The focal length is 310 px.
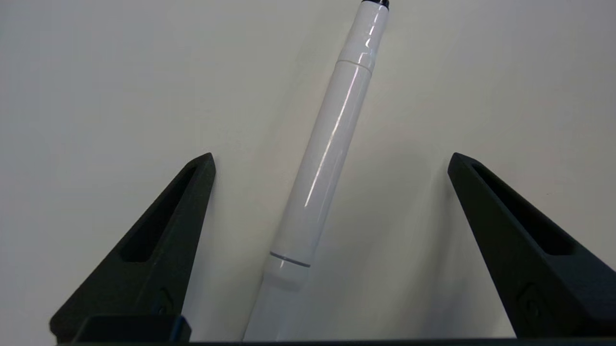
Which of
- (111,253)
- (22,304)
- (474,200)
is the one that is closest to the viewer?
(111,253)

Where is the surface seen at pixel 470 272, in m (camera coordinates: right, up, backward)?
(0.068, -0.041, -0.127)

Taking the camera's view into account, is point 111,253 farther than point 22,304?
No

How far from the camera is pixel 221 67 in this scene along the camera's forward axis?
14.4 cm

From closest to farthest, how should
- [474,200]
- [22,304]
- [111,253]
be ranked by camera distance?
[111,253]
[474,200]
[22,304]

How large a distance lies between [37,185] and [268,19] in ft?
0.413

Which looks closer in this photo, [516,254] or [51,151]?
[516,254]

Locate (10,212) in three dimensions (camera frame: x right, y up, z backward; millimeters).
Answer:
(-124, -17, -131)

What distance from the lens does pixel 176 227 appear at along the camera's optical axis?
3.27 inches

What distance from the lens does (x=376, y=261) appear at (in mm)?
128

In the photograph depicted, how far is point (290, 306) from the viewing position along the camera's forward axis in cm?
12.2

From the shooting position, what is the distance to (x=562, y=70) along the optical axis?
0.146 metres

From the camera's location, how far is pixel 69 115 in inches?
5.48

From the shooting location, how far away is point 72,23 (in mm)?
149

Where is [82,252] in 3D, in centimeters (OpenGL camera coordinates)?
(-9.3, -3.3, -12.7)

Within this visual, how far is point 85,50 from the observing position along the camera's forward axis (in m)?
0.146

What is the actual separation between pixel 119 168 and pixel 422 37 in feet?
0.496

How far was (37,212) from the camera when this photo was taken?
0.131m

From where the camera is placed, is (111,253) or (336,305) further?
(336,305)

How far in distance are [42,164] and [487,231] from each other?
0.576 ft

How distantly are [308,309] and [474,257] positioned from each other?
0.237ft

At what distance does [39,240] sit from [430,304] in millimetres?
163

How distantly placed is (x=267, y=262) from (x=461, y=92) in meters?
0.116
